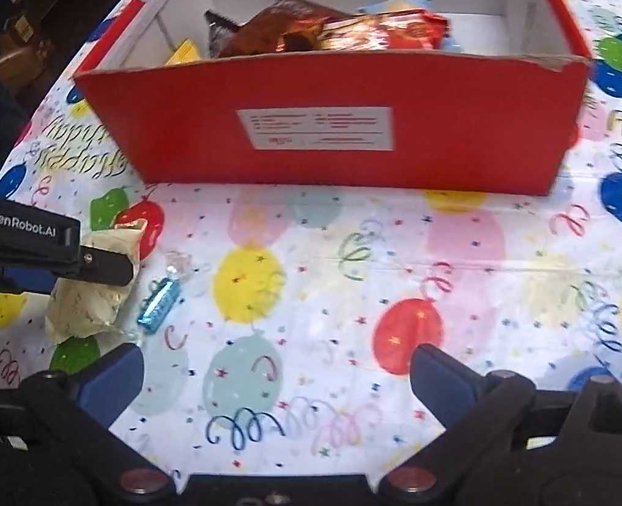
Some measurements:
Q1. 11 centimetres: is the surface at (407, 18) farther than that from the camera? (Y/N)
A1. Y

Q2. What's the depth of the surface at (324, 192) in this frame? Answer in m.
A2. 0.284 metres

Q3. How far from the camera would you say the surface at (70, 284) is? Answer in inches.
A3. 9.2 inches

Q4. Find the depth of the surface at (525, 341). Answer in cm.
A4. 21.7 centimetres

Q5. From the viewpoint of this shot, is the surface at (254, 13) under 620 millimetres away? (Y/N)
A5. Y

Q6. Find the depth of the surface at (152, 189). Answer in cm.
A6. 31.3 centimetres

